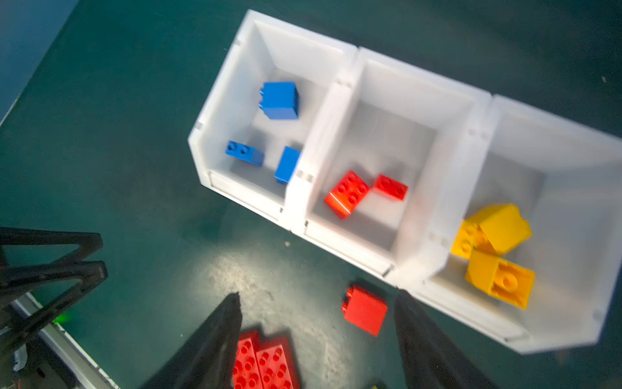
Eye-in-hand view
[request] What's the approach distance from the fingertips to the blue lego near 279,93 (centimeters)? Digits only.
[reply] 21
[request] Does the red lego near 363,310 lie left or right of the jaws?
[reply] right
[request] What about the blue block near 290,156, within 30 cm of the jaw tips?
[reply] Yes.
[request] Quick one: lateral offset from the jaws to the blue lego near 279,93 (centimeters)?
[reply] left 3
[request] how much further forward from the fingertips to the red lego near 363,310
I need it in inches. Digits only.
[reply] 4
